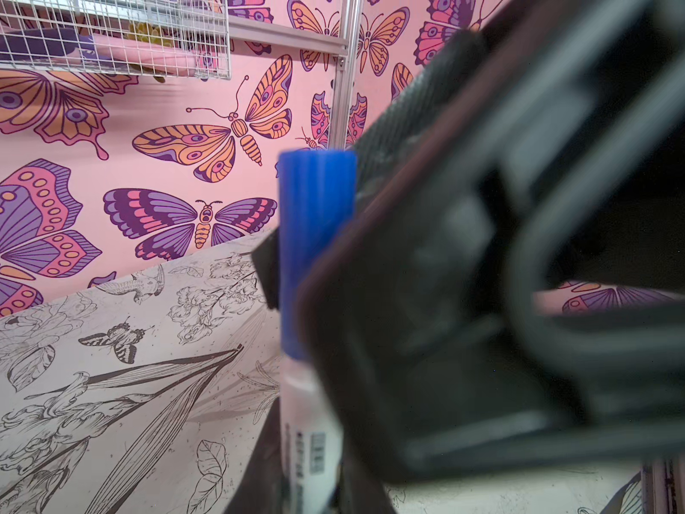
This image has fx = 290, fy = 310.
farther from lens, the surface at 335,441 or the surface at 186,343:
the surface at 186,343
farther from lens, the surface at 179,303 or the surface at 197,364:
the surface at 179,303
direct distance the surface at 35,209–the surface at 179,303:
25 cm
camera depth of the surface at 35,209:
38 cm
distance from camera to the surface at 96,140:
41 cm
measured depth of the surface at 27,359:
33 cm
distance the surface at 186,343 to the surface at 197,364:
4 cm
